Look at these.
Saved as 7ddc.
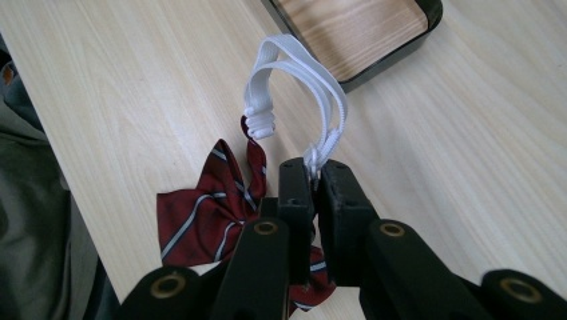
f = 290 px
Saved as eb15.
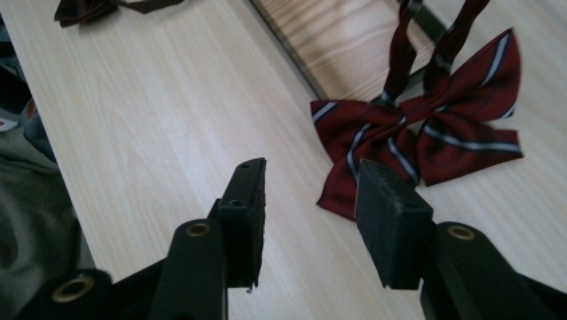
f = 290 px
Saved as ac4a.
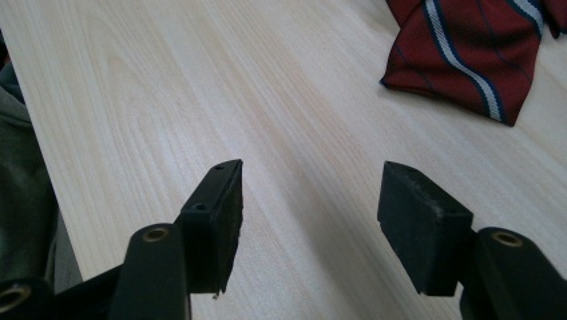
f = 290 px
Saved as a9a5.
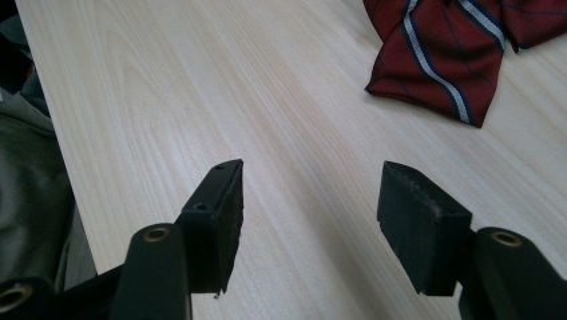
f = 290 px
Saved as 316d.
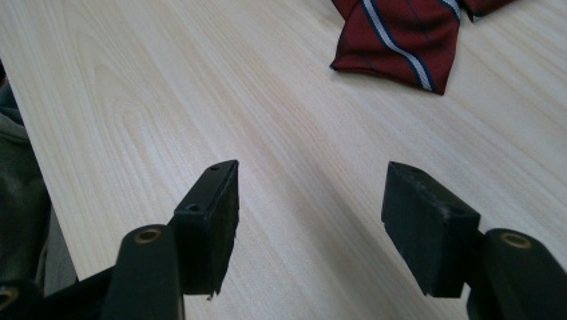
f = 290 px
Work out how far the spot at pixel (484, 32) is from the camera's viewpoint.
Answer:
15.4 centimetres
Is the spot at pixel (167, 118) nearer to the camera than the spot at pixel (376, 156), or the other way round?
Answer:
the spot at pixel (376, 156)
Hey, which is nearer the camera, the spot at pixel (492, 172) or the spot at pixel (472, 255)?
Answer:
the spot at pixel (472, 255)
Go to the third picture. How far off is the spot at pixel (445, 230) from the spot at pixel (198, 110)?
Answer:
13.9 centimetres
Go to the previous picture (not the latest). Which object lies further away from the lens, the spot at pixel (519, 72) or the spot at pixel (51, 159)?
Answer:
the spot at pixel (51, 159)
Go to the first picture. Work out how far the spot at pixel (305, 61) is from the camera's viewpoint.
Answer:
11.7 centimetres
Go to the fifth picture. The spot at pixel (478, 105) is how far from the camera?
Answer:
14.4 centimetres
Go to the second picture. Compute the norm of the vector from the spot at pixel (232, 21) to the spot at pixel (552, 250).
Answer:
29.7 centimetres
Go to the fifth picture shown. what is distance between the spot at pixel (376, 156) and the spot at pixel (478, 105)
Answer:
5.6 centimetres
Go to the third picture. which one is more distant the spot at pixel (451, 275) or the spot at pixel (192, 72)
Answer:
the spot at pixel (192, 72)
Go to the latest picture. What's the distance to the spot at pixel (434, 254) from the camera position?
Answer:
7.2 centimetres
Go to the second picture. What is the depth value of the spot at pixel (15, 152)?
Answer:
33.9 centimetres
